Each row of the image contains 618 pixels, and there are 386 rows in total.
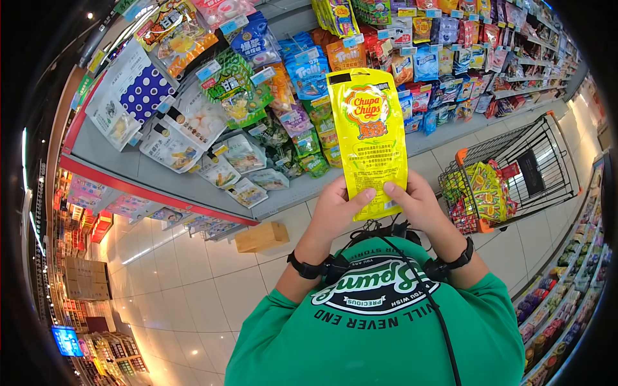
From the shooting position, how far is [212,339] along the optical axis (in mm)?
1624

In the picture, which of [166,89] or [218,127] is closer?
[166,89]

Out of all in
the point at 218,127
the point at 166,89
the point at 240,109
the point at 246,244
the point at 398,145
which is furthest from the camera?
the point at 246,244

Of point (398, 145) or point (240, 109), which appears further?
point (240, 109)

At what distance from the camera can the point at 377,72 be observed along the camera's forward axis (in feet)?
0.78

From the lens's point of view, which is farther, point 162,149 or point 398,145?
point 162,149

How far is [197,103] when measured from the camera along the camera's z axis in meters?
0.62

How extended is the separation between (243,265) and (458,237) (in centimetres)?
172.9

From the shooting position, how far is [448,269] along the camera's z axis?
0.29 metres

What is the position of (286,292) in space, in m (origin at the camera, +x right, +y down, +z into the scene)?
(-0.059, 0.190, 0.372)

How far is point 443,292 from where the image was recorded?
0.760 ft

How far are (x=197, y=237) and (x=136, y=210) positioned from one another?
108.5cm

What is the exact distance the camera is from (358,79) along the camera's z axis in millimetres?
240

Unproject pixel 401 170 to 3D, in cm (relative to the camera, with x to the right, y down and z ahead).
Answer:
(13.0, -4.4, 28.1)

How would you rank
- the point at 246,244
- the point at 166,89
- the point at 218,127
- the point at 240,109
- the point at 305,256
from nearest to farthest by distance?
the point at 305,256 → the point at 166,89 → the point at 240,109 → the point at 218,127 → the point at 246,244

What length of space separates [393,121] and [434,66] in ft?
2.91

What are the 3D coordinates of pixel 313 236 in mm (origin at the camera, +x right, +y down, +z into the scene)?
(-4, 61, 325)

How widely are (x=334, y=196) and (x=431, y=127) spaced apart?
52.50 inches

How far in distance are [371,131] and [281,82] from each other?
0.59m

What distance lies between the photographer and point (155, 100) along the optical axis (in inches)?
16.83

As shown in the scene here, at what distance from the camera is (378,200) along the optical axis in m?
0.30

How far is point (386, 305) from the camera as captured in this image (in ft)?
0.81

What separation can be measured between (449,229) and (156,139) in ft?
3.41
